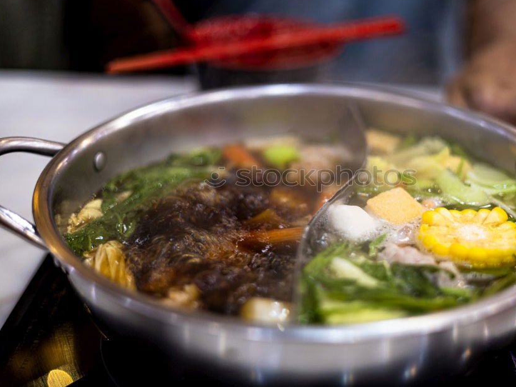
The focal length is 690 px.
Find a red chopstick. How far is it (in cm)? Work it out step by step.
Position in the image: (261, 44)
Endpoints: (106, 69), (403, 24)
Size in pixels = sqrt((403 - 106)^2 + (69 - 24)^2) = 300 px
Actual size ≈ 25.4 cm
Depth = focal length * actual size / size in pixels = 690 * 25.4 / 300 = 58.4 cm
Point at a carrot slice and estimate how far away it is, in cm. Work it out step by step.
Position in the image: (272, 238)
Endpoints: (238, 242), (303, 232)
Size in pixels = sqrt((303 - 238)^2 + (242 - 232)^2) = 66 px
Actual size ≈ 3.7 cm
Depth = focal length * actual size / size in pixels = 690 * 3.7 / 66 = 38.7 cm
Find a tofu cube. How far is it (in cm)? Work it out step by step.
Position in the image: (395, 206)
Endpoints: (367, 203), (424, 209)
Size in pixels = sqrt((424 - 367)^2 + (209 - 203)^2) = 57 px
Actual size ≈ 3.4 cm
Depth = focal length * actual size / size in pixels = 690 * 3.4 / 57 = 41.2 cm
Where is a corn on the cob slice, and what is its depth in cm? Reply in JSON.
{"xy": [473, 236], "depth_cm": 37.2}
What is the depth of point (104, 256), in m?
0.360
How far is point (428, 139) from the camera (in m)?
0.487
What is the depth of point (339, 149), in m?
0.513
